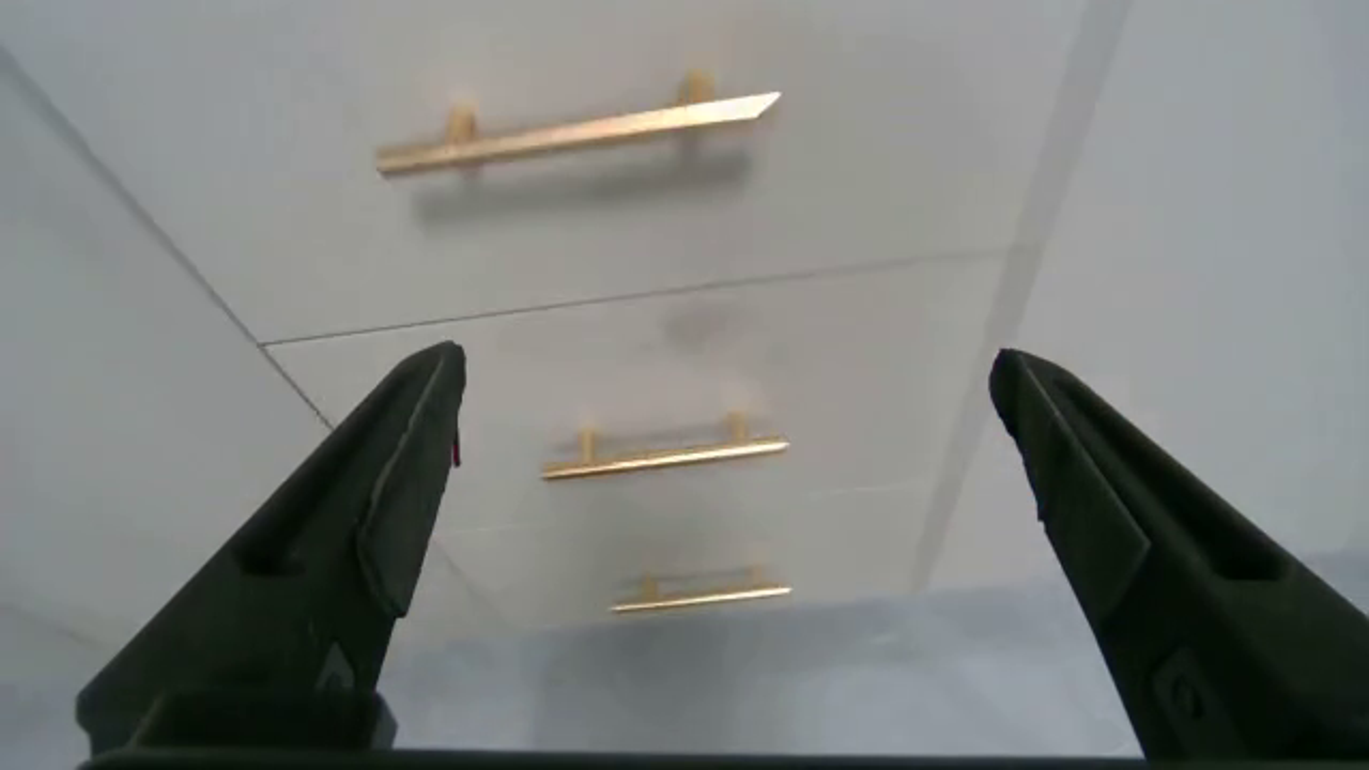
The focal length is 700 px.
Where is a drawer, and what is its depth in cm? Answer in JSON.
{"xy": [236, 103], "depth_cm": 25.6}
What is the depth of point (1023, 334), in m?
0.39
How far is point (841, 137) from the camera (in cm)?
28.9
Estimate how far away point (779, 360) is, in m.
0.39
